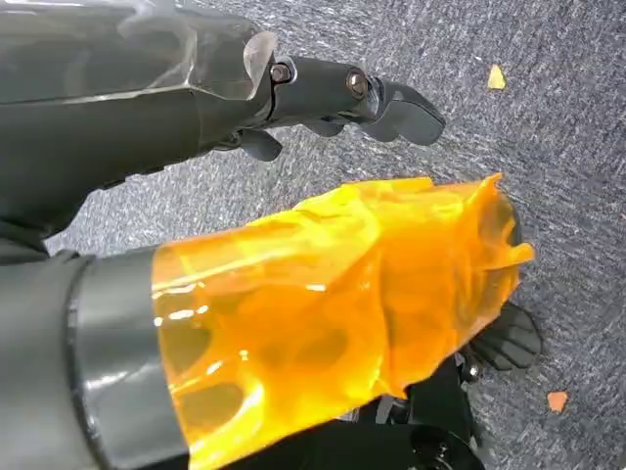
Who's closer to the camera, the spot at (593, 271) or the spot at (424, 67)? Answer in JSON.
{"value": "spot at (593, 271)"}
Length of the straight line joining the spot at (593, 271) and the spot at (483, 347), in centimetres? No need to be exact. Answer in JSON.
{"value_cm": 21}
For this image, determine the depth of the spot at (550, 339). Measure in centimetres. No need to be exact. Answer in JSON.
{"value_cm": 65}
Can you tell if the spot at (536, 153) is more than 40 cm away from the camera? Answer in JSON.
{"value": true}
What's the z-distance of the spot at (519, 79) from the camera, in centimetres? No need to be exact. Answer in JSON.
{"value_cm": 65}
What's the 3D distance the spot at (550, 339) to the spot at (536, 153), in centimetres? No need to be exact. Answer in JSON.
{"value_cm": 29}
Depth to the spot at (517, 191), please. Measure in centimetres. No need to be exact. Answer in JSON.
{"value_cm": 66}
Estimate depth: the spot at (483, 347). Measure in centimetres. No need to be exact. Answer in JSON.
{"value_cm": 71}
